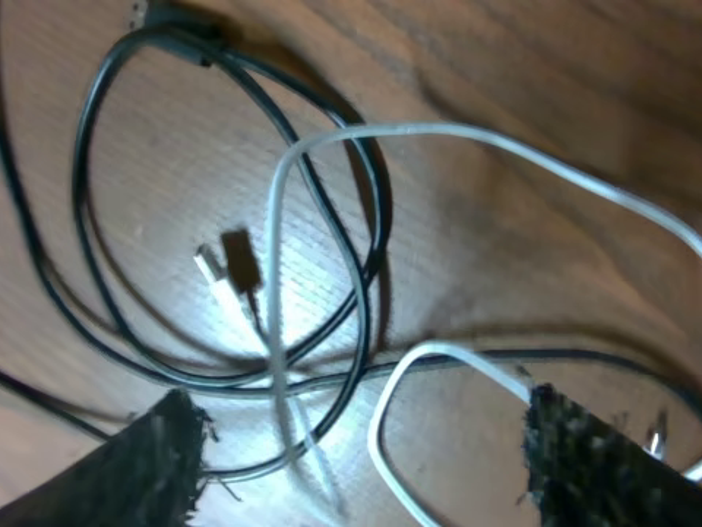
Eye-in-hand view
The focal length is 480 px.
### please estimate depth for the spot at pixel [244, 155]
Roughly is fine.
17cm.

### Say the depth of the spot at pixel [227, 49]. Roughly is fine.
16cm.

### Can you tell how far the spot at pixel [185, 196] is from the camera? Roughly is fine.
18cm.

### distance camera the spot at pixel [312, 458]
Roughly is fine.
20cm.

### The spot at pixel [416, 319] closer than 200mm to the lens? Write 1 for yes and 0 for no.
1

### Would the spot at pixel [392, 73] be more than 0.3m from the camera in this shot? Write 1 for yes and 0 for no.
0

